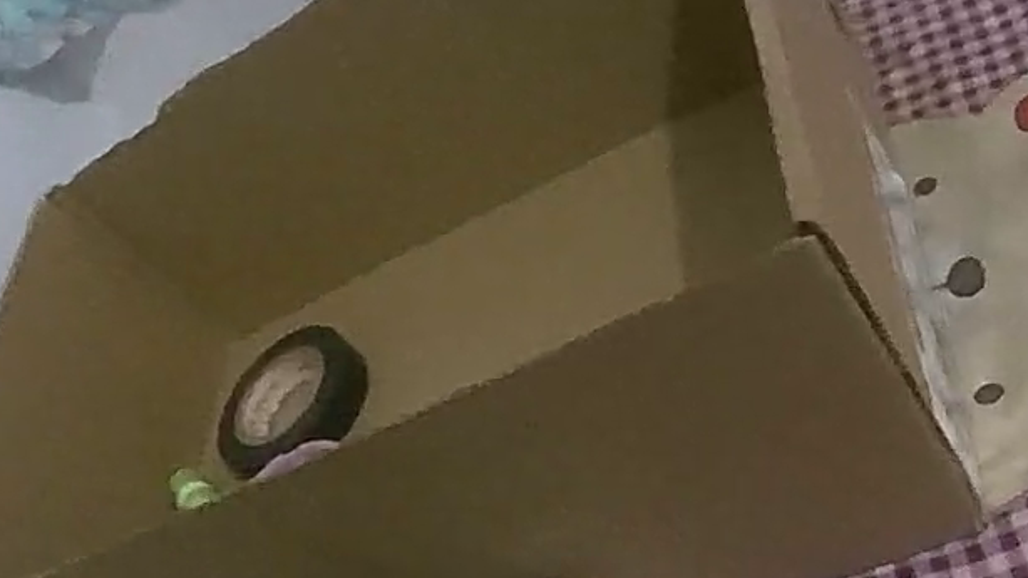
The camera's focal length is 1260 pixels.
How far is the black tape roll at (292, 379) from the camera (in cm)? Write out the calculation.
Real span: about 6.7 cm
Edges: (226, 471), (351, 345)
Apparent span = sqrt((351 - 226)^2 + (471 - 345)^2) = 177 px
Depth = focal length * real span / apparent span = 1260 * 6.7 / 177 = 47.7 cm
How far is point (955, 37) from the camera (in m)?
0.376
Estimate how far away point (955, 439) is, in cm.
26.8
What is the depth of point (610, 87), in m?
0.429
